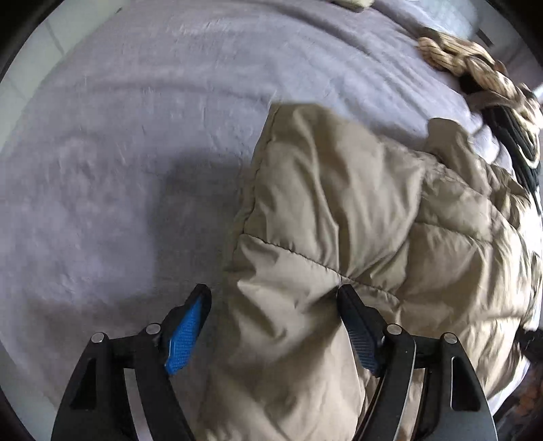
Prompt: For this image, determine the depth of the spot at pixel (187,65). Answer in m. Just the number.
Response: 0.187

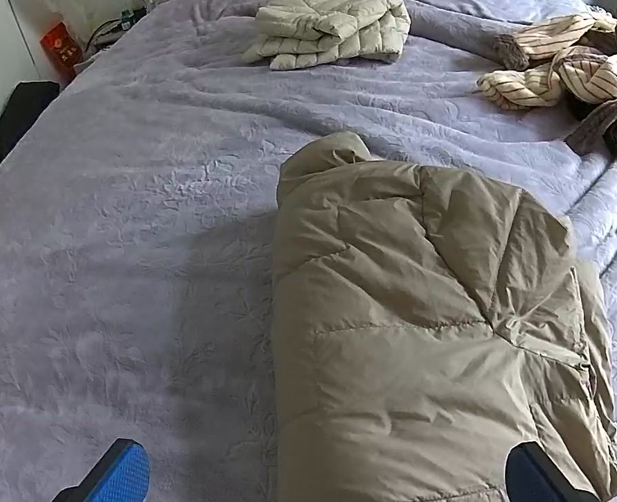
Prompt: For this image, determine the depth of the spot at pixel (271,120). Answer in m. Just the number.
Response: 0.677

